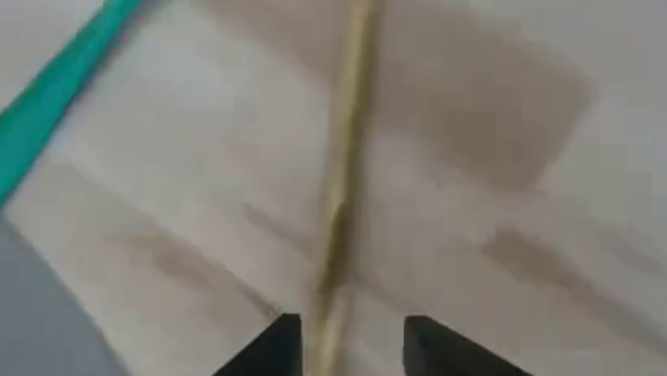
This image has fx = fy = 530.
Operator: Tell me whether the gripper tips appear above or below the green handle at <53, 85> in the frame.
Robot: In the frame, the gripper tips are below the green handle at <53, 85>.
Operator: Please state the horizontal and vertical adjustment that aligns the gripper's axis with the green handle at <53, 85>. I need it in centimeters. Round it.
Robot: You'd move 9 cm left and 5 cm up.
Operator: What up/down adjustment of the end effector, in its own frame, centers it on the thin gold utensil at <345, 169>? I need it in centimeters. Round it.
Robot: Move the gripper 3 cm up.
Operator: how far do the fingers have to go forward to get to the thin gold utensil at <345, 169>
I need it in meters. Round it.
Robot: Approx. 0.04 m.
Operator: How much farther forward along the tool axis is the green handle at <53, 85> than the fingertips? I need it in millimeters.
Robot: Close to 66 mm.
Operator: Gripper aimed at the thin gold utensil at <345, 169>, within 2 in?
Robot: yes
